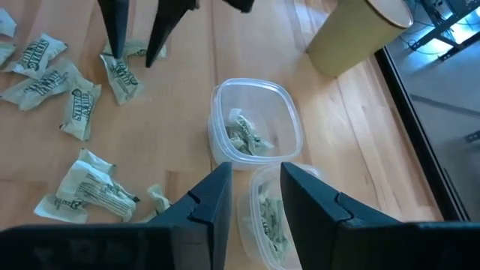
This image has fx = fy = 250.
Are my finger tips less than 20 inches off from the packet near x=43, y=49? Yes
